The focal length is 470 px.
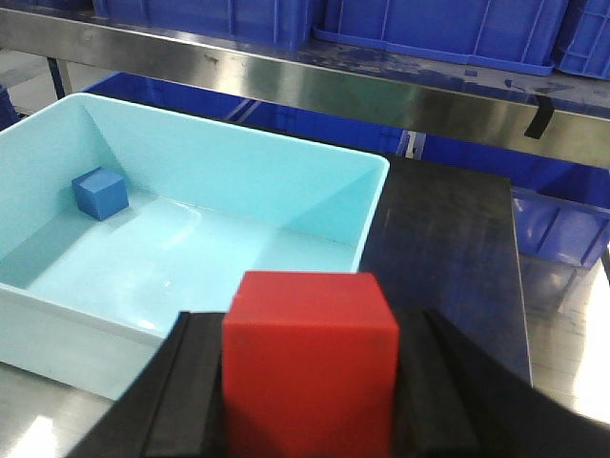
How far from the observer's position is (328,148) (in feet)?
1.390

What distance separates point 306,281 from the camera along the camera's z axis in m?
0.108

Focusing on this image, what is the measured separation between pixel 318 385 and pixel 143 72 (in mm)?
641

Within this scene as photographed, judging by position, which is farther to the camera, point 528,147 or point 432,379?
point 528,147

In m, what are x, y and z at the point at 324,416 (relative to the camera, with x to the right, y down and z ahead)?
(0.004, 0.040, 0.093)

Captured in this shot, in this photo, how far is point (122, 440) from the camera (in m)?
0.069

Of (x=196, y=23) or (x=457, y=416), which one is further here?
(x=196, y=23)

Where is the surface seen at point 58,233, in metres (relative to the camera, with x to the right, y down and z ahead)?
(-0.230, 0.019, 0.444)

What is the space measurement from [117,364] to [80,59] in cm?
52.2

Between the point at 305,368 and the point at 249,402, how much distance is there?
0.012 m

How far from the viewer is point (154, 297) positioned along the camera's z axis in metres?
0.396

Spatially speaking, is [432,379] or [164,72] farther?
[164,72]

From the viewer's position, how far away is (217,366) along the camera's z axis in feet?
0.290

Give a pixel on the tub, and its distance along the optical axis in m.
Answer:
(238, 187), 0.473 m

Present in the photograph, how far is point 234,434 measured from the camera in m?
0.093

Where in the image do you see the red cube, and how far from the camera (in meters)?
(311, 344), 0.088 meters

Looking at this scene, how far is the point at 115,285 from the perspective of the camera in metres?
0.402

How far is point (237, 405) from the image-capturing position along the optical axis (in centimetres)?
9.0

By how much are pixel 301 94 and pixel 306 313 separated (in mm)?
557
